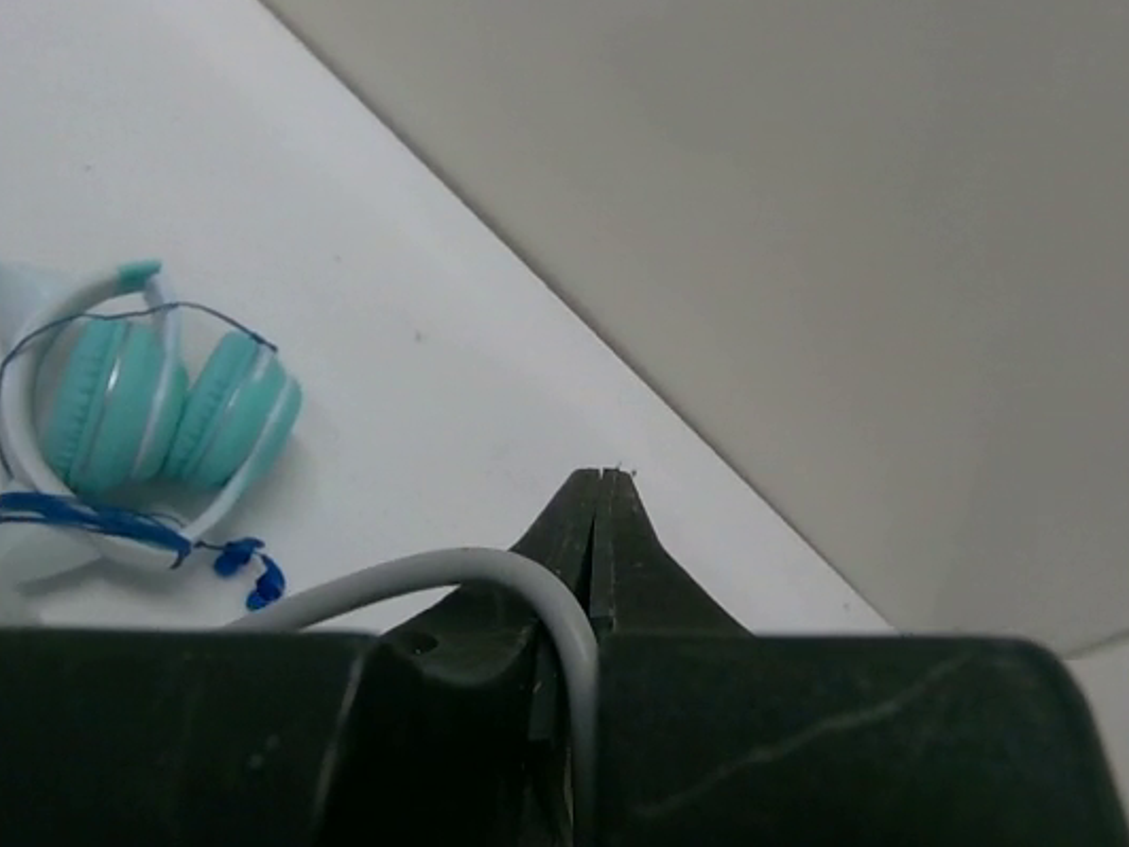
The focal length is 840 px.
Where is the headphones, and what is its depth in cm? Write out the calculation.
Location: (130, 421)
Opposite edges: (23, 326), (244, 491)
Size in pixels = √((244 − 23)² + (491 − 326)²) = 276 px
Physical size ≈ 13.1 cm
Distance = focal length × physical size / size in pixels = 840 × 13.1 / 276 = 39.9 cm
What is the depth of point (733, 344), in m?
0.686
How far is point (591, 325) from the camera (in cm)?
73.5
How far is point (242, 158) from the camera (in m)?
0.600
